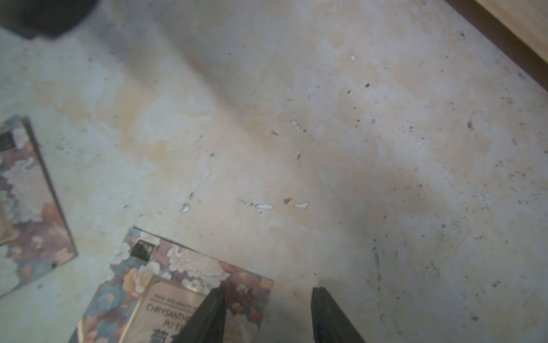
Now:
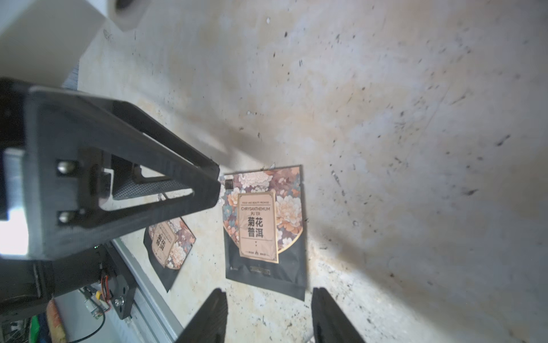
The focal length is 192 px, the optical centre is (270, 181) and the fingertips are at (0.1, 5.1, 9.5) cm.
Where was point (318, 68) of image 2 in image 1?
[388, 139]
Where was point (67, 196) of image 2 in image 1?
out of view
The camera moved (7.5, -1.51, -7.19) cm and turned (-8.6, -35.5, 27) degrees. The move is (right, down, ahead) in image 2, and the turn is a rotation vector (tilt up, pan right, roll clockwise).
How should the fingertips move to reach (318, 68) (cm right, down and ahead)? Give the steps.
In image 1: (388, 139)
Lens distortion: small
Without the rotation = (388, 139) rotated by (8.6, 35.5, -27) degrees = (640, -121)
Disparity in x = 640 - 318 = 322 px
Pixels from centre = 640 - 270 = 370 px
Depth = (focal length · move right - pixels from centre · move ahead) / disparity = (192 · 7.5 - 370 · (-7.19)) / 322 = (1440 - (-2660.3)) / 322 = 4100.3 / 322 = 12.7 cm
Right of the camera ≈ 3.2 cm
Down from the camera ≈ -7.0 cm
From the fingertips = (right, down, depth) - fingertips = (3.2, -7.0, 12.7) - (0.1, 5.1, 9.5) = (3.1, -12.1, 3.2) cm
Between the fingers? no
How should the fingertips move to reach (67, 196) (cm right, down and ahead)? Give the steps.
In image 1: out of view, so can't triangulate
Depth ≈ 8.0 cm
Right of the camera = (x - centre x) · depth / focal length = (67 - 270) · 8.0 / 192 = -8.5 cm
Down from the camera = (y - centre y) · depth / focal length = (196 - 181) · 8.0 / 192 = 0.6 cm
From the fingertips = (right, down, depth) - fingertips = (-8.5, 0.6, 8.0) - (0.1, 5.1, 9.5) = (-8.6, -4.5, -1.5) cm
Between the fingers? no
